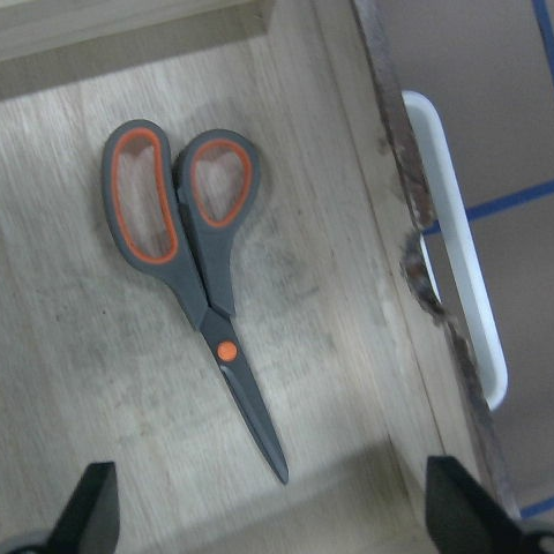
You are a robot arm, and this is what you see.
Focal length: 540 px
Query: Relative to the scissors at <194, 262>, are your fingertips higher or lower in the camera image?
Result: Lower
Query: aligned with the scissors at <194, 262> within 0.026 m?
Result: No
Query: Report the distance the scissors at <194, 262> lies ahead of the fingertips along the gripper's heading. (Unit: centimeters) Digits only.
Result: 11.1
